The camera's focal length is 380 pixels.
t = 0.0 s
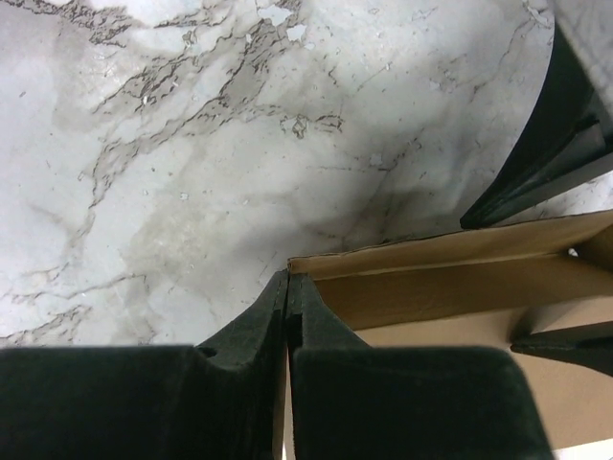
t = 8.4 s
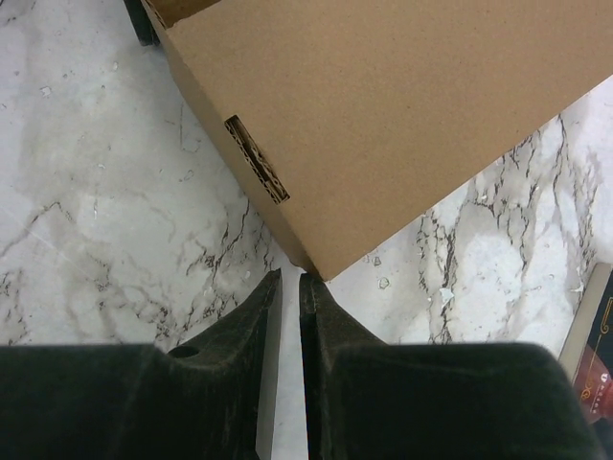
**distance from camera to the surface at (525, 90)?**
about 136 mm

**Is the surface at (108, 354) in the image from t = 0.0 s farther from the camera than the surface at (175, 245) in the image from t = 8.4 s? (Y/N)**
N

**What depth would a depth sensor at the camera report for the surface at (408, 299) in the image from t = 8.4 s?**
about 196 mm

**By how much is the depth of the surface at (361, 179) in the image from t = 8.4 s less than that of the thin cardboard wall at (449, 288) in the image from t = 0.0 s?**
51 mm

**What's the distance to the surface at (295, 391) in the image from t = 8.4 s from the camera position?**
about 186 mm

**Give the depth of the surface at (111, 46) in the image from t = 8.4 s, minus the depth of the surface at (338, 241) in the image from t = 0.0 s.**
-41 mm

